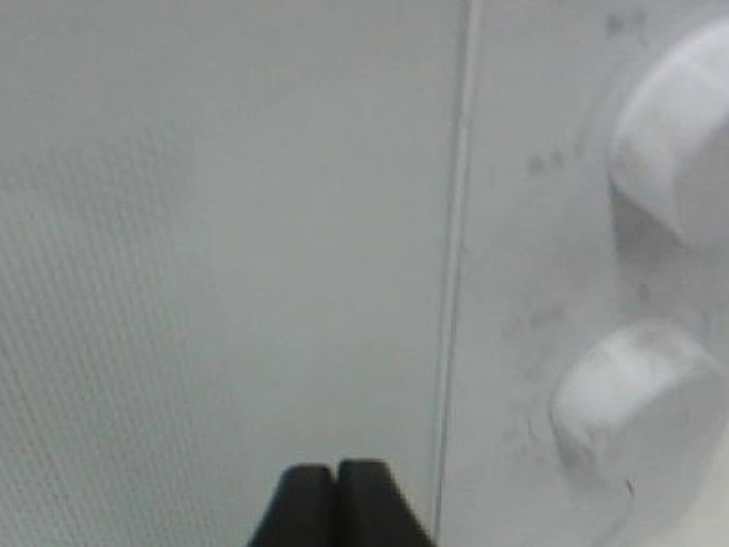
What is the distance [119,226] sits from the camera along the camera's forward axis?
13.5 centimetres

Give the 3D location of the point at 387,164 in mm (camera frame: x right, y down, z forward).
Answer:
(4, -18, 153)

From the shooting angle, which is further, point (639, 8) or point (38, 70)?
point (639, 8)

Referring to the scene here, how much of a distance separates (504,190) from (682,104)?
0.112 feet

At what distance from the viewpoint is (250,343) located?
0.162 metres

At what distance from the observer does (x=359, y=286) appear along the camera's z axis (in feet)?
0.547

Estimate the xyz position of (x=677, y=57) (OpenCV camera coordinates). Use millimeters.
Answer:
(56, -38, 170)

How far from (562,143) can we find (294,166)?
5.4cm

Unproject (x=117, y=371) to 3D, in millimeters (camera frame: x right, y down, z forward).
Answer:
(-41, 16, 151)

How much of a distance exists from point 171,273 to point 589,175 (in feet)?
0.271

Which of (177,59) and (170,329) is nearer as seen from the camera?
(177,59)

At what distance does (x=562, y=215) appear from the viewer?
0.597 feet

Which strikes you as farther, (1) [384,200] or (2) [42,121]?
(1) [384,200]

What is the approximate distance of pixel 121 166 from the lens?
5.12 inches

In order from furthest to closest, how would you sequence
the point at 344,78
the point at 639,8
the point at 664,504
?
the point at 664,504 → the point at 639,8 → the point at 344,78

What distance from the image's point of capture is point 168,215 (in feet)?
0.453

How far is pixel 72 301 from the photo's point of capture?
0.139 m

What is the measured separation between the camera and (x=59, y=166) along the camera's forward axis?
0.125 metres

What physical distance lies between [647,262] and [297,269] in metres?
0.088

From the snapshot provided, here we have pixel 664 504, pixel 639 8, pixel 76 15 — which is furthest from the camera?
pixel 664 504

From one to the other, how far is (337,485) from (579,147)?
9.1cm

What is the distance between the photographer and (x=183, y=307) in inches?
5.91
